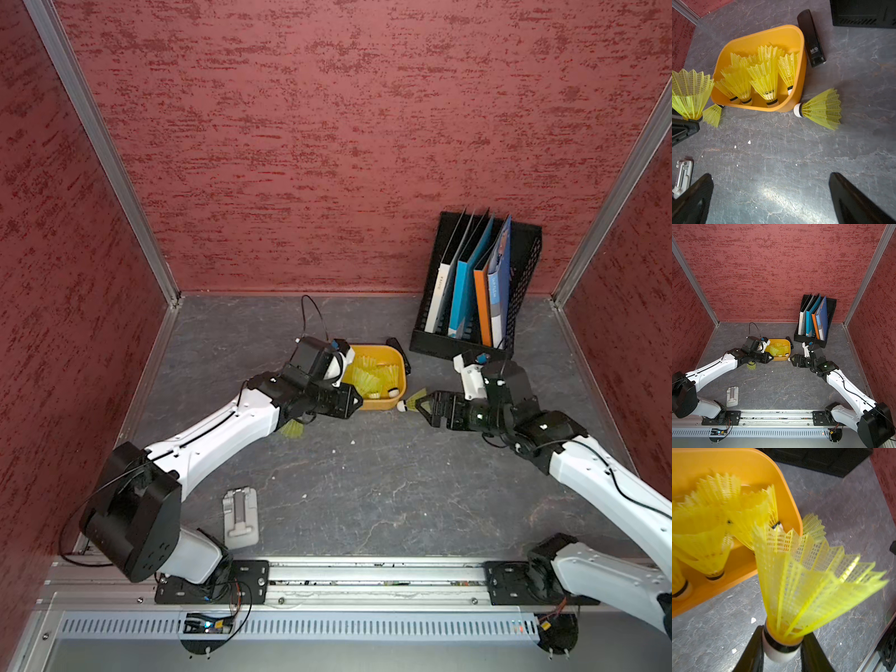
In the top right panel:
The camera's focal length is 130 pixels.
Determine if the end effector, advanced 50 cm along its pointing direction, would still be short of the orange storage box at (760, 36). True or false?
False
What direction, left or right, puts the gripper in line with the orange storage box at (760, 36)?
It's left for the orange storage box at (760, 36).
